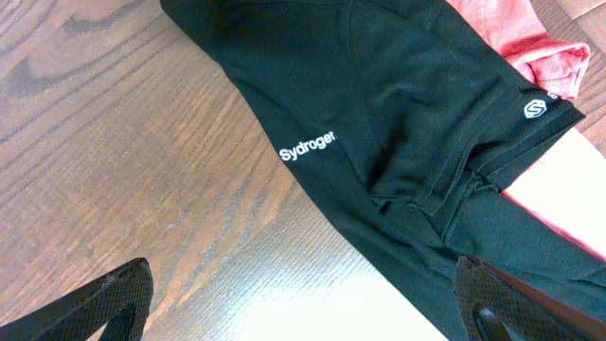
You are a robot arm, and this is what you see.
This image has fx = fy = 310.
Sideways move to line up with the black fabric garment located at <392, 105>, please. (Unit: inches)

3.4 inches to the right to line up with the black fabric garment located at <392, 105>.

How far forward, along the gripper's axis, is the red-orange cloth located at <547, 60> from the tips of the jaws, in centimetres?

Approx. 23.6 centimetres.

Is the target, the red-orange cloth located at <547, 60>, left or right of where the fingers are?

Right, as far as I can tell.

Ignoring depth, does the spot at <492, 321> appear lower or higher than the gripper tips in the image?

The spot at <492, 321> is lower in the image.

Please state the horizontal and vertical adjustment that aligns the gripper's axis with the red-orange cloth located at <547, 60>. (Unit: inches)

Aligning the claw with the red-orange cloth located at <547, 60> in gripper coordinates takes 9.2 inches to the right and 1.8 inches up.

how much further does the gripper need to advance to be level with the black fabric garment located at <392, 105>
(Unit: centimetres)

22.4 centimetres along the approach axis.

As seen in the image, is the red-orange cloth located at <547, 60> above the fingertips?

Yes.

